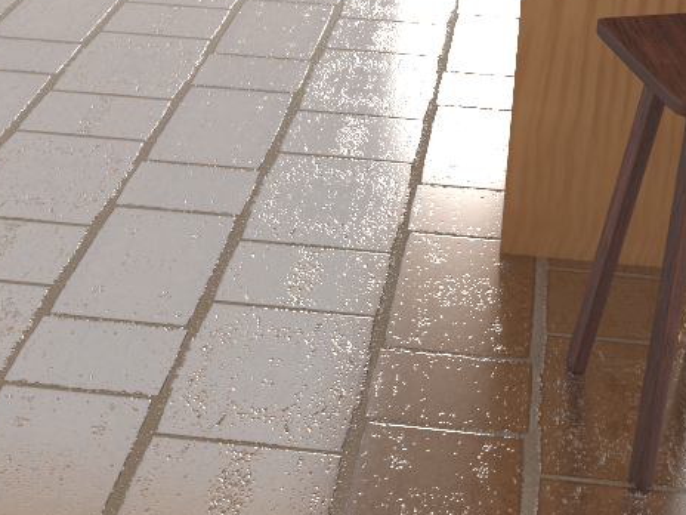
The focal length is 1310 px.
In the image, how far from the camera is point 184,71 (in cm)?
444

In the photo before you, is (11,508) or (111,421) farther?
(111,421)

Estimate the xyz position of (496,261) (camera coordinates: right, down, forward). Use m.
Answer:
(0.40, 0.01, 3.43)

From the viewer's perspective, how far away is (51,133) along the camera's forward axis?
4.03 metres

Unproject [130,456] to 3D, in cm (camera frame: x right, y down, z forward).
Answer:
(-44, 41, 275)

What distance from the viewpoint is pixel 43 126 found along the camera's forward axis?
13.4ft

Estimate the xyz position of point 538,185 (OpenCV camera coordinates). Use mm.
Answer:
(501, -184, 3339)

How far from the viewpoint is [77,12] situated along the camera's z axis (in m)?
4.89

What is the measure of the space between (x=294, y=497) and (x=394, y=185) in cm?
134

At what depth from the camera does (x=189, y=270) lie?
133 inches

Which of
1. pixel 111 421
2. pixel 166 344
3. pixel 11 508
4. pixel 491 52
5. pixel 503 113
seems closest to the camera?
pixel 11 508

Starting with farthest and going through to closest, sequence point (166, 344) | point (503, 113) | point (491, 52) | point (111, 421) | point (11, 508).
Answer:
point (491, 52)
point (503, 113)
point (166, 344)
point (111, 421)
point (11, 508)

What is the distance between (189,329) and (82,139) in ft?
3.56

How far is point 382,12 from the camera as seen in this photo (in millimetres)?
4932

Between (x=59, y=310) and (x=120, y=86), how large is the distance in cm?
131

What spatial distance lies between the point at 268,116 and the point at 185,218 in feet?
2.22

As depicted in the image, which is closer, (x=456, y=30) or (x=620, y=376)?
(x=620, y=376)

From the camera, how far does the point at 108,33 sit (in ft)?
15.5

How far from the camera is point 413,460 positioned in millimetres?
2746

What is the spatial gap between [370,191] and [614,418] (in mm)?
1145

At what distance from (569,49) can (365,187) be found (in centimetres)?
84

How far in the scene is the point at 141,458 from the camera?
275 cm

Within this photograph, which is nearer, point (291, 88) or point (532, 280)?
point (532, 280)
